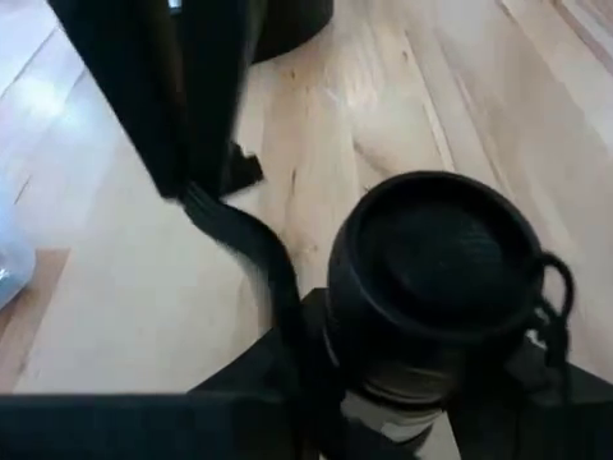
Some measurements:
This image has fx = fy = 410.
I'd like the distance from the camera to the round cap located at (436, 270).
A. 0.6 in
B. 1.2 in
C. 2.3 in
C.
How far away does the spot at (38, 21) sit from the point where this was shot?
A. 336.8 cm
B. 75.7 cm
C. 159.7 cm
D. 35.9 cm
D.
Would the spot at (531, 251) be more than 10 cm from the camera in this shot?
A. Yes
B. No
B.
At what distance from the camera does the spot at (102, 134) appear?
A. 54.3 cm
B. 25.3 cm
B.
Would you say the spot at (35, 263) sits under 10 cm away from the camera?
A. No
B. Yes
A.
